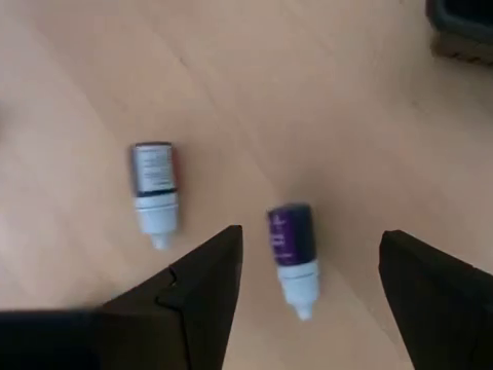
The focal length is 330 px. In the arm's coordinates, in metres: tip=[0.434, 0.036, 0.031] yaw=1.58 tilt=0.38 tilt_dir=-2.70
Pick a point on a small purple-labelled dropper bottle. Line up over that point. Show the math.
Small purple-labelled dropper bottle: pixel (293, 250)
Going straight down, the gripper lands at: (320, 222)
Gap right in the picture ≈ -0.011 m
Gap up in the picture ≈ -0.010 m
Picture right, in the arm's axes = (cos(yaw), sin(yaw)) = (cos(1.58), sin(1.58)) = (-0.009, 1.000)
Picture up, in the arm's axes = (-sin(yaw), cos(yaw)) = (-1.000, -0.009)
Move = gap right × picture right + gap up × picture up = -0.011 × (-0.009, 1.000) + (-0.010) × (-1.000, -0.009) = (0.010, -0.011) m
Goal = tip + move = (0.434, 0.036) + (0.010, -0.011) = (0.444, 0.025) m
Length of the move = √(0.010² + (-0.011)²) = 0.015 m
Lined up to begin with (within 0.02 m)? 0.015 < 0.02, so yes
